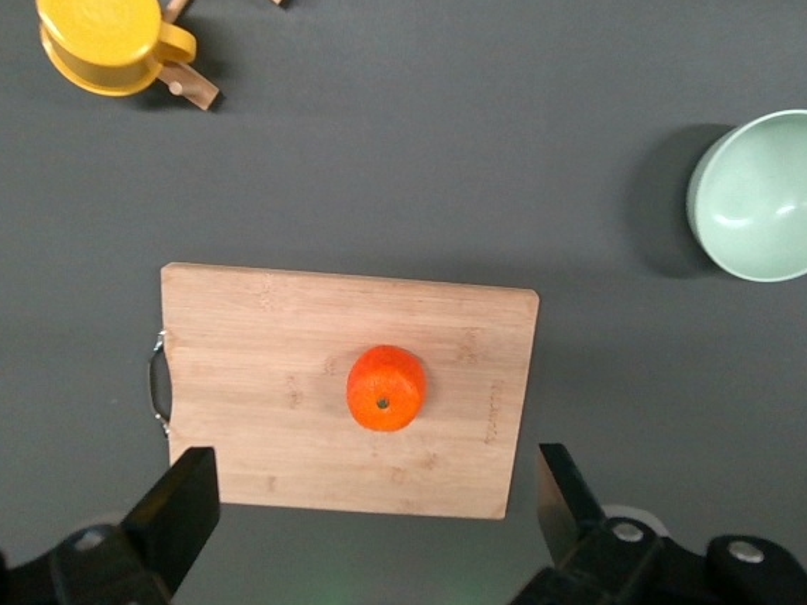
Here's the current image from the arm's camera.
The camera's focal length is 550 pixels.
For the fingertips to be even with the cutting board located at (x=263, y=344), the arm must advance 32.7 centimetres.
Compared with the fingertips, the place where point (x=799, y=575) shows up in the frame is lower.
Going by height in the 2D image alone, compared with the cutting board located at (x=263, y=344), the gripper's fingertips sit lower.
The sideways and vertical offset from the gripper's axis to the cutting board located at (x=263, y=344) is 12.6 centimetres to the left and 3.0 centimetres down.
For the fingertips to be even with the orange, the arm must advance 27.7 centimetres.
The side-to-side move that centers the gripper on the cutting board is 12.6 centimetres to the left.
